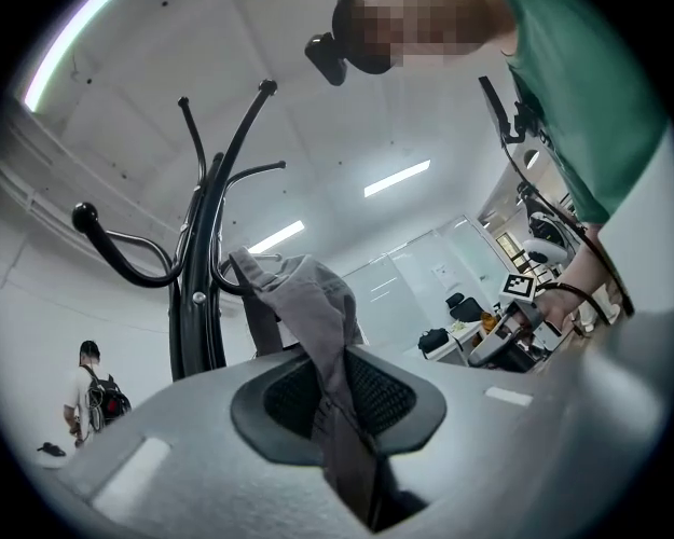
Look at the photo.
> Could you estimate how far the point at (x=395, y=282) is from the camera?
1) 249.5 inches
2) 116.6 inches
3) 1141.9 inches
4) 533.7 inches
2
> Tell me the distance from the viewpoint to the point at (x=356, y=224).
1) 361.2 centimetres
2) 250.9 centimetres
1
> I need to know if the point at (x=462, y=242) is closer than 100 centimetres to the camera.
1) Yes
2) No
2
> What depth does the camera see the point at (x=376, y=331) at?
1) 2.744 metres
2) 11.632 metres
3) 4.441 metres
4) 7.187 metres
1
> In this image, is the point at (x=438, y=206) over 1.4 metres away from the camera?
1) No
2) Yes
2
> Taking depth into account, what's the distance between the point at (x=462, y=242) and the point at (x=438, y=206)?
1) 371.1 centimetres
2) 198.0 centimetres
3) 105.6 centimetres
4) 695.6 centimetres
3
